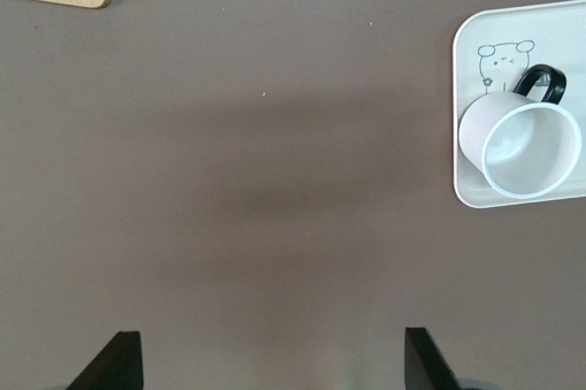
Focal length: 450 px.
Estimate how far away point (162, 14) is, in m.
0.45
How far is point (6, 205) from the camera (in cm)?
51.7
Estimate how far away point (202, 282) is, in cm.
55.7
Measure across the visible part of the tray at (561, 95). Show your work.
Actual span ≈ 22.2 cm
Endpoints: (551, 3), (573, 196)
Span in the image = sqrt((573 - 551)^2 + (196 - 3)^2) = 194 px
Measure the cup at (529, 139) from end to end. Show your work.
Actual span ≈ 10.7 cm
Endpoints: (500, 92), (557, 185)
Span in the image = sqrt((557 - 500)^2 + (185 - 92)^2) = 109 px
